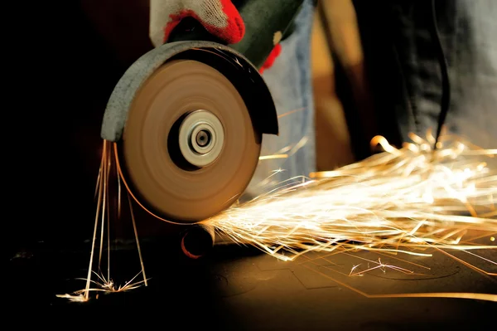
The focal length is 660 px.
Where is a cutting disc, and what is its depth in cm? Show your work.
Pixel: (188, 143)
Edge pixels: (188, 60), (188, 221)
Span in pixels = 221 − 60 = 161 px
Real span ≈ 12.2 cm
Depth = focal length × real span / span in pixels = 660 × 12.2 / 161 = 50.0 cm
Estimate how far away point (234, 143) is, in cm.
53.3
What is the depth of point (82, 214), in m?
0.628
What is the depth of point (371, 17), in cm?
70.3
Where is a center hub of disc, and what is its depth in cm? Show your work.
Pixel: (201, 138)
Edge pixels: (200, 167), (202, 109)
Span in pixels = √((202 − 200)² + (167 − 109)²) = 58 px
Real span ≈ 4.3 cm
Depth = focal length × real span / span in pixels = 660 × 4.3 / 58 = 48.9 cm
